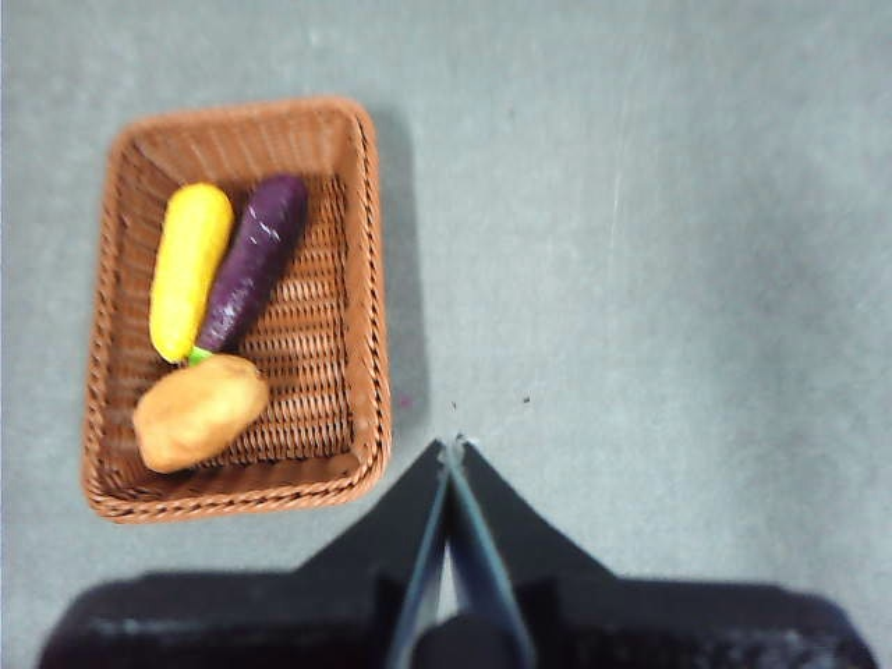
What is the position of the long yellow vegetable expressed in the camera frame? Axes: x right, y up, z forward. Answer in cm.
(-18.1, 8.2, 44.3)

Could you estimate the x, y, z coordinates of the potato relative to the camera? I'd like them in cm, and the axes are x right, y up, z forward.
(-15.8, -4.8, 38.4)

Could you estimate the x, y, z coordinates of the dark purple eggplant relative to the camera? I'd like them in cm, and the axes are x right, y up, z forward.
(-12.8, 8.1, 44.0)

